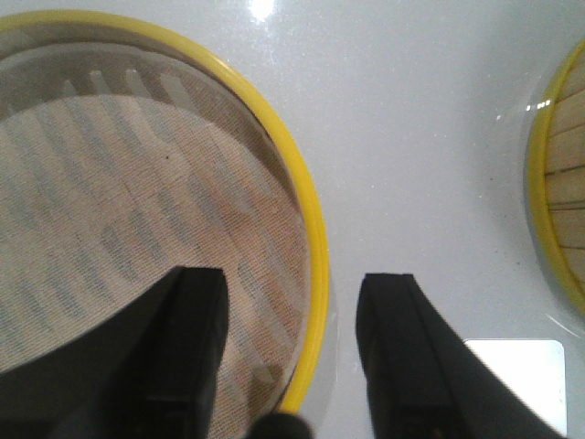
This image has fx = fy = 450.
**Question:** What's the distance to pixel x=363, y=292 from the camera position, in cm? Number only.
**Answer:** 11

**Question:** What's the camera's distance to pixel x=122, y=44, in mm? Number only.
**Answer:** 206

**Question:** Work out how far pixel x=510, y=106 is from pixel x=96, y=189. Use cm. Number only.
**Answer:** 22

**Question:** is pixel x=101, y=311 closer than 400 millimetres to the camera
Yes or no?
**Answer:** Yes

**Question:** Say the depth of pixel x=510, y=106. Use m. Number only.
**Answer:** 0.24

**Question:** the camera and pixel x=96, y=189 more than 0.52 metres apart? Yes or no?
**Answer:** No

